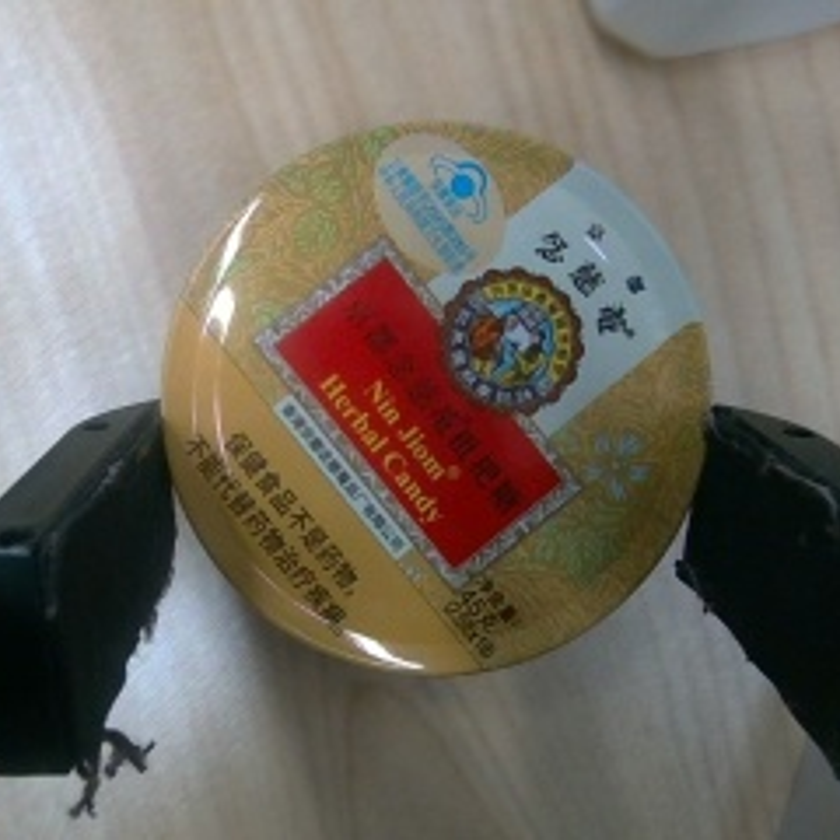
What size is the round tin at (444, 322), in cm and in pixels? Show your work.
Physical size ≈ 5.9 cm
Edges: (399, 665), (471, 128)
Size in pixels = √((471 - 399)² + (665 - 128)²) = 542 px
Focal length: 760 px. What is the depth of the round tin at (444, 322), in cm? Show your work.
Distance from the camera = focal length × physical size / size in pixels = 760 × 5.9 / 542 = 8.3 cm
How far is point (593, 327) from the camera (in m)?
0.083
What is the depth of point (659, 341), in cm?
8.4
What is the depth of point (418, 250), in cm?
8.1
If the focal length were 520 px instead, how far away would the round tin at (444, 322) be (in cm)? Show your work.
Distance from the camera = focal length × physical size / size in pixels = 520 × 5.9 / 542 = 5.7 cm
